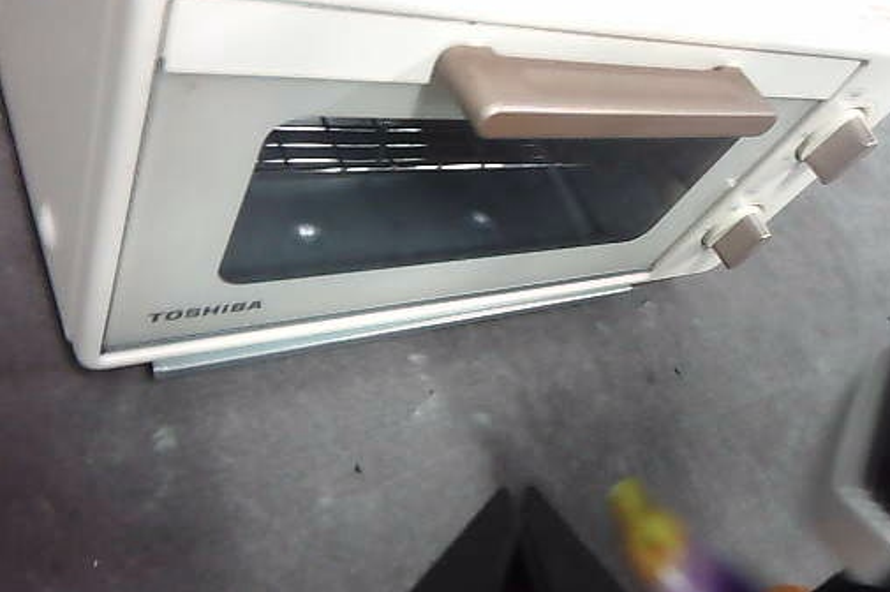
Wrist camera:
up/down move to align with the oven at (x=118, y=104) (tool frame) (inches; positive means up):
2.0
the oven at (x=118, y=104) along-axis offset from fingertips (inches):
4.2
hand lateral shift for the oven at (x=118, y=104) (inches; count left as positive):
4.0
